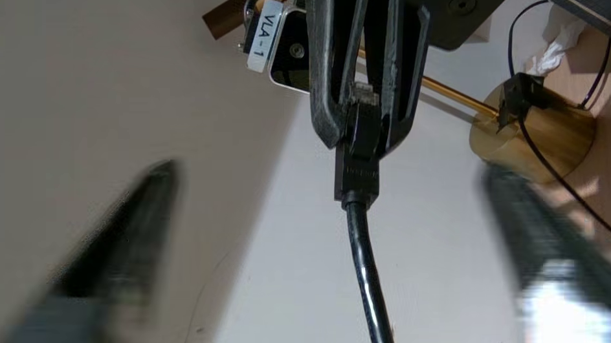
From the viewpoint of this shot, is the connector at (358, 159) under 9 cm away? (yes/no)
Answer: no
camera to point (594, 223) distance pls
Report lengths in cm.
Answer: 51.6
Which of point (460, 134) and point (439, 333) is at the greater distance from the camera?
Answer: point (460, 134)
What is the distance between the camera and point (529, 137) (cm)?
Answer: 53.9
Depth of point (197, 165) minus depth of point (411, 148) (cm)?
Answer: -12.3
